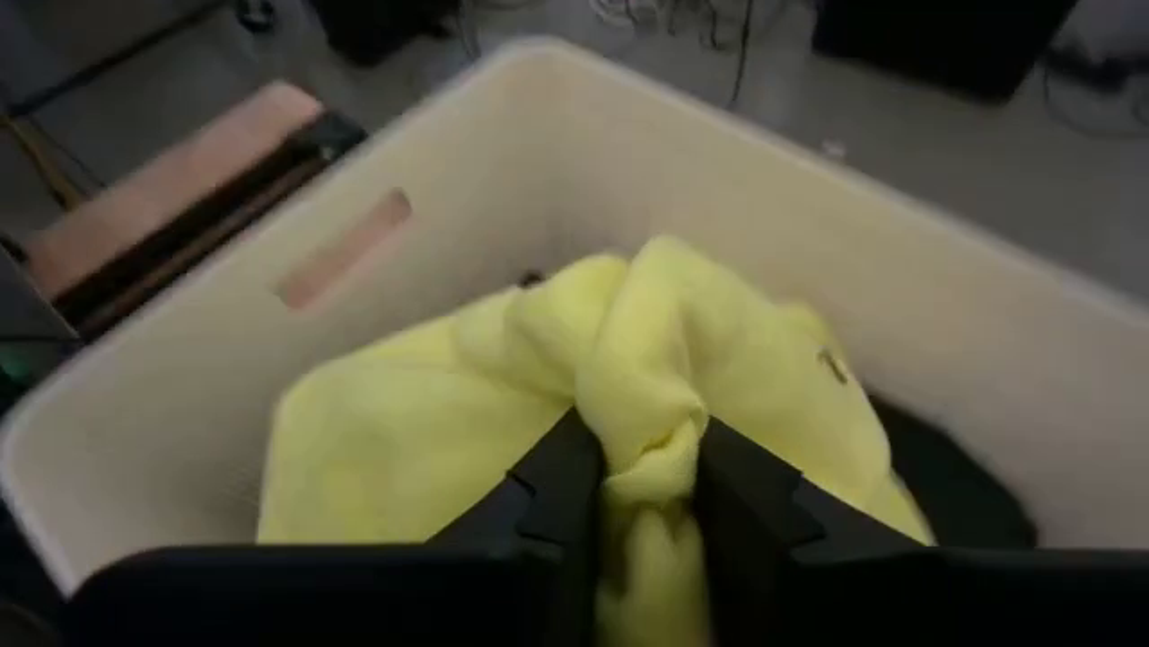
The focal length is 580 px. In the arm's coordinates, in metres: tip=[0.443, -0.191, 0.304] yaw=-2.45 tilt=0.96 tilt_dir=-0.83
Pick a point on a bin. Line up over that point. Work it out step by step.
Bin: at (557, 160)
Spot straight below the gripper: (633, 425)
Gap right in the image ≈ -0.032 m
Gap up in the image ≈ 0.230 m
Image right, in the arm's axes = (cos(yaw), sin(yaw)) = (cos(-2.45), sin(-2.45)) = (-0.770, -0.638)
Image up, in the arm's axes = (-sin(yaw), cos(yaw)) = (0.638, -0.770)
Move = gap right × image right + gap up × image up = -0.032 × (-0.770, -0.638) + 0.230 × (0.638, -0.770) = (0.171, -0.157) m
New position = tip + move = (0.443, -0.191) + (0.171, -0.157) = (0.614, -0.348) m
Distance to move = √(0.171² + (-0.157)²) = 0.232 m
Lined up to begin with (within 0.02 m)? 0.232 ≥ 0.02, so no
